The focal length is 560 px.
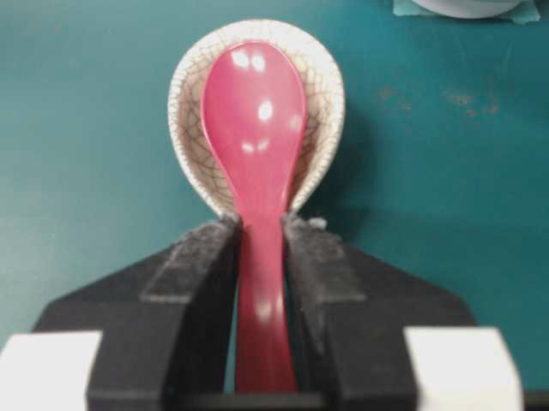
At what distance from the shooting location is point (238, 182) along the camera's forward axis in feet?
0.581

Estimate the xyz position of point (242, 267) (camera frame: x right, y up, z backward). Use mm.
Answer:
(-8, -15, -159)

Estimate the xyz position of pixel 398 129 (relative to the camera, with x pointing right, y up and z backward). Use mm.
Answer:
(50, 33, -220)

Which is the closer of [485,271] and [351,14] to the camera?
[485,271]

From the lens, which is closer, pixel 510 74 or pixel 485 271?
pixel 485 271

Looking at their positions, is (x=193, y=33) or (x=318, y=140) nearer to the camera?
(x=318, y=140)

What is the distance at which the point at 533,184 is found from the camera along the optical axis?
207 mm

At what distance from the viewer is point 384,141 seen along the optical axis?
21.8cm

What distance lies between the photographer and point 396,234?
0.650ft

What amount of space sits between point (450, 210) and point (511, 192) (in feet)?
0.081

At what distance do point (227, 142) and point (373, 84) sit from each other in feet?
0.259

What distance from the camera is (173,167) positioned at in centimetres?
21.3

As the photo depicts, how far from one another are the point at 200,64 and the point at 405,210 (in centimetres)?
9.1

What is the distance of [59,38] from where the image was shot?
0.809 feet

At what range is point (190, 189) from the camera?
0.684 ft

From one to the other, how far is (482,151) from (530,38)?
6.8cm

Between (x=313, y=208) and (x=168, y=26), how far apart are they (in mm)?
112

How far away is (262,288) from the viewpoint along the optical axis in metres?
0.155

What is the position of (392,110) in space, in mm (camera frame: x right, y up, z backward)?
(49, 41, -225)

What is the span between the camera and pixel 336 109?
191 mm

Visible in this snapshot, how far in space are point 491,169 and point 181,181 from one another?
0.117 metres
